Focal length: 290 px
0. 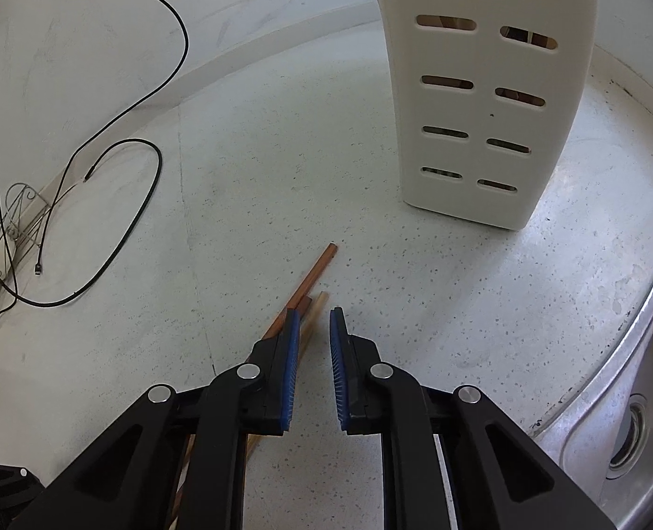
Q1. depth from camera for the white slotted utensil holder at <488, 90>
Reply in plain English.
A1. 77 mm.

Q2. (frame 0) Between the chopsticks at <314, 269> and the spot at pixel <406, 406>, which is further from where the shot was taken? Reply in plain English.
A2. The chopsticks at <314, 269> are farther.

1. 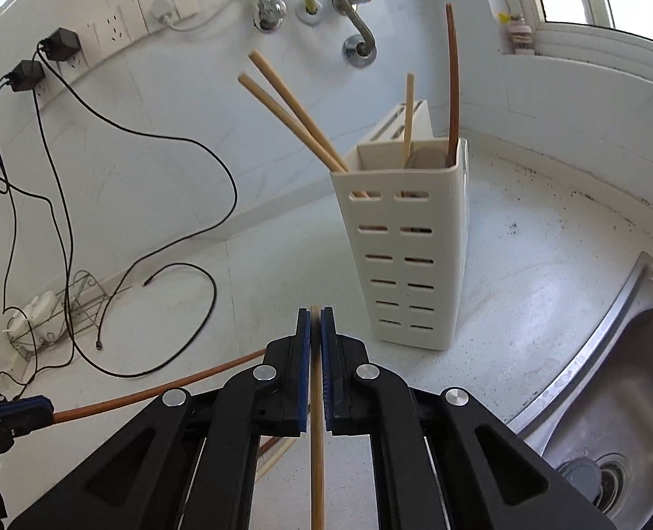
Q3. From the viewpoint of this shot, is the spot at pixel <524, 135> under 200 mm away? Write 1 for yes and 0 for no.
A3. 0

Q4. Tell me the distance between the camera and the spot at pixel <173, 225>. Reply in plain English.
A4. About 476 mm.

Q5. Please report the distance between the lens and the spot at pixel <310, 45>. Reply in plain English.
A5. Maybe 385 mm.

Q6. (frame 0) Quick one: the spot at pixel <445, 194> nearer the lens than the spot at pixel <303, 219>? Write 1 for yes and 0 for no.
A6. 1

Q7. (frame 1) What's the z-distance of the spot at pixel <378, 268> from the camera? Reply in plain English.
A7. Looks like 203 mm.

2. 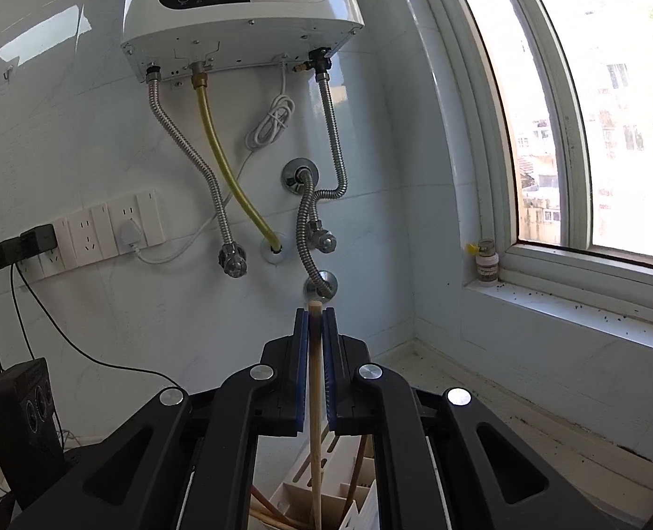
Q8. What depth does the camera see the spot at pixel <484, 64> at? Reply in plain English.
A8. I'd say 357 mm.

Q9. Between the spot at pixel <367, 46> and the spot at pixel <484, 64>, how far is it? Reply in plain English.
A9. It comes to 257 mm.

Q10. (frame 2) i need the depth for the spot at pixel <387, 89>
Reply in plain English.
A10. About 509 mm from the camera.

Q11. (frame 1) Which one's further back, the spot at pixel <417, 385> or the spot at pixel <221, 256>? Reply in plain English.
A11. That would be the spot at pixel <221, 256>.

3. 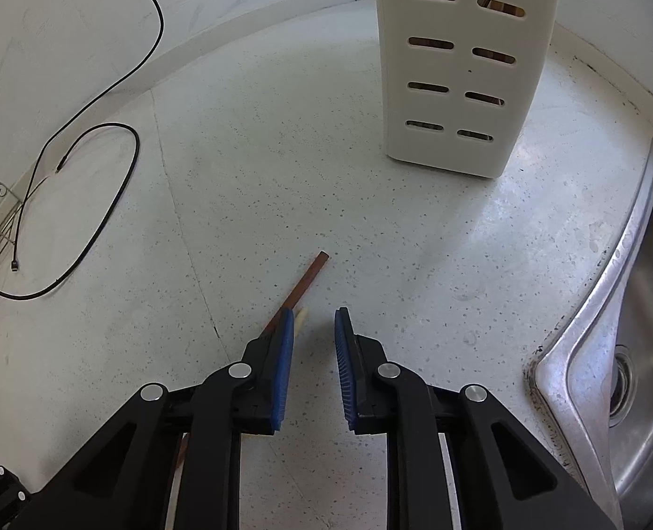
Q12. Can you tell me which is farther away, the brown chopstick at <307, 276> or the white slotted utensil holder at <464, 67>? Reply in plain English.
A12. The more distant is the brown chopstick.

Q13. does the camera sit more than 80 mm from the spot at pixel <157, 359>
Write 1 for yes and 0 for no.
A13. 1

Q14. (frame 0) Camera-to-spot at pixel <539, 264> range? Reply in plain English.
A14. 126 mm from the camera.

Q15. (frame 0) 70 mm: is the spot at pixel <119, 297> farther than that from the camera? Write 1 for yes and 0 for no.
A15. 1

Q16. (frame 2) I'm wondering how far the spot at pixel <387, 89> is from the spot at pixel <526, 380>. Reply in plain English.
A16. Estimated: 620 mm.

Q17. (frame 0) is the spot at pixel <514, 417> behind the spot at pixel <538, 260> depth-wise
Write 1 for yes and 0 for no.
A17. 0

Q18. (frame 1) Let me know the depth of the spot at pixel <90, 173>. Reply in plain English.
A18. About 362 mm.

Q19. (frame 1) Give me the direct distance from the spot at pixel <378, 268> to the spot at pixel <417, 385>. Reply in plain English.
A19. roughly 110 mm

